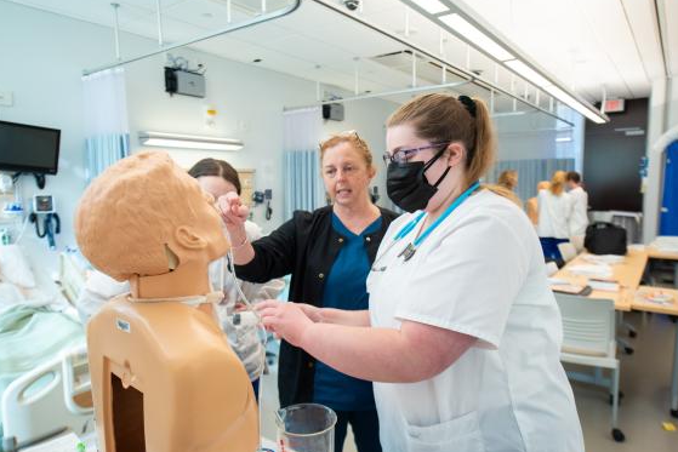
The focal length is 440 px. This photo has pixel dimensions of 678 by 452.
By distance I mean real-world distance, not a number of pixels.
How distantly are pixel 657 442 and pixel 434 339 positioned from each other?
8.27ft

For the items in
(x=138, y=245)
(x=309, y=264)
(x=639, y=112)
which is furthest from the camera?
(x=639, y=112)

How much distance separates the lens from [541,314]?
90cm

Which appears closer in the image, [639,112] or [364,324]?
[364,324]

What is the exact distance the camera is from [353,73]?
18.5 feet

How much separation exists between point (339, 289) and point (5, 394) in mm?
1326

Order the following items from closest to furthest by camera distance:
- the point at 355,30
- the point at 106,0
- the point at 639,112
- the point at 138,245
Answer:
the point at 138,245, the point at 106,0, the point at 355,30, the point at 639,112

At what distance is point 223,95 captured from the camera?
496 cm

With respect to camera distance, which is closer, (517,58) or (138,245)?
(138,245)

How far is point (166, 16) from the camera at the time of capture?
3.64 metres

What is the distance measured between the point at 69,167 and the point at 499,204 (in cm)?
386

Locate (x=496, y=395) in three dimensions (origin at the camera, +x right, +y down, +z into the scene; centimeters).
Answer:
(31, 33, 87)

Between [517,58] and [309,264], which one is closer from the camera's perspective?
[309,264]

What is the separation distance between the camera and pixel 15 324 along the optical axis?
248 cm

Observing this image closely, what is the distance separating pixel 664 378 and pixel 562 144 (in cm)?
581

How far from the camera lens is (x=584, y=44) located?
4508 millimetres

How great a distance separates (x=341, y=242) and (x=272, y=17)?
122 cm

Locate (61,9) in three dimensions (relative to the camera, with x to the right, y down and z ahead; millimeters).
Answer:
(-2171, -1698, 3481)

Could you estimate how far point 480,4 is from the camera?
11.5ft

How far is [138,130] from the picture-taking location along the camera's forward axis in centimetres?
420

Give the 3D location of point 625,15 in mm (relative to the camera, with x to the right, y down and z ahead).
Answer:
(2441, -1799, 3748)

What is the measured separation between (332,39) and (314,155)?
1349 mm

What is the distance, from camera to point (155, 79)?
428 centimetres
